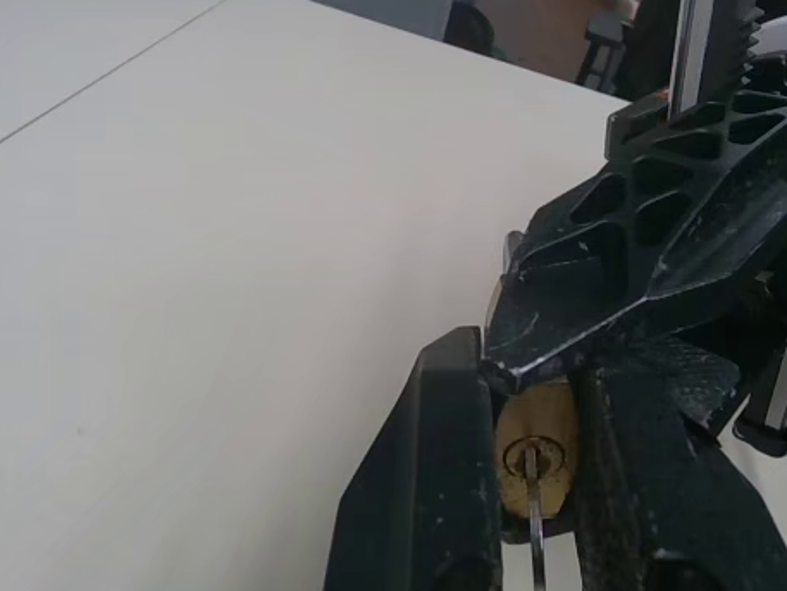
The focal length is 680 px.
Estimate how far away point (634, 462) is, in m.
0.065
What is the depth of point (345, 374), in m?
0.265
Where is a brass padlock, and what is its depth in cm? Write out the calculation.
Position in the image: (536, 428)
Edge pixels: (536, 385), (536, 519)
Apparent span = 519 − 385 = 134 px
Physical span ≈ 1.6 cm
Depth = focal length × physical span / apparent span = 680 × 1.6 / 134 = 8.1 cm
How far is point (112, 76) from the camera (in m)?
0.398
